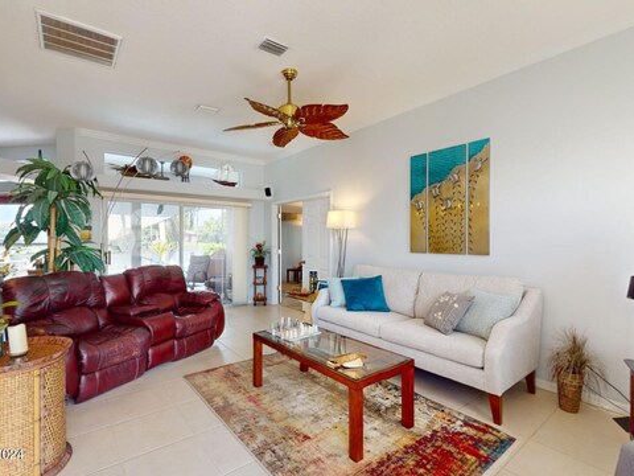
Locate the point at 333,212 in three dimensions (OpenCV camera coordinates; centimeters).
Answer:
(21, -37, 460)

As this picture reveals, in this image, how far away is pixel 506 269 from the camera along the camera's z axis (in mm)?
3242

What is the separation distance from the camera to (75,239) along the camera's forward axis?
3.27 meters

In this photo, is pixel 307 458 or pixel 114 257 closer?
pixel 307 458

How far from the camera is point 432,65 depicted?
307 cm

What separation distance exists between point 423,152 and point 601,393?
2.69 m

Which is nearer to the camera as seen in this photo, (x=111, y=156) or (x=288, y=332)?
(x=288, y=332)

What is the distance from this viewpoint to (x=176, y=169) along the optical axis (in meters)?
4.91

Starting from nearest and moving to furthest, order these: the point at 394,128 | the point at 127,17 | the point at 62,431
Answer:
the point at 62,431, the point at 127,17, the point at 394,128

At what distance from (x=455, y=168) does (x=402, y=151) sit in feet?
2.49

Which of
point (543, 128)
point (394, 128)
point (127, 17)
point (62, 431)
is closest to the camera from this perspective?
point (62, 431)

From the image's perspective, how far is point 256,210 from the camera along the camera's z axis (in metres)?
6.41

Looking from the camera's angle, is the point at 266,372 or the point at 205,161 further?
the point at 205,161

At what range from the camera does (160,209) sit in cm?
532

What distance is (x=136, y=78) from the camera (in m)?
3.05

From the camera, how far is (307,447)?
6.63 feet

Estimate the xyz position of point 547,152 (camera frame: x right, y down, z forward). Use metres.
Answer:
(2.00, -0.75, 3.00)

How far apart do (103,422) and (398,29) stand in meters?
3.66

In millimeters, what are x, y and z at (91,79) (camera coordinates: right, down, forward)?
(-2308, -1610, 3027)

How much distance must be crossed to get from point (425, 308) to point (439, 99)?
2318mm

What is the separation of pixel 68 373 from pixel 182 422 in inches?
39.6

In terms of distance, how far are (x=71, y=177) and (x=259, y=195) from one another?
3.24m

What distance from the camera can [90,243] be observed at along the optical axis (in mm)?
4150
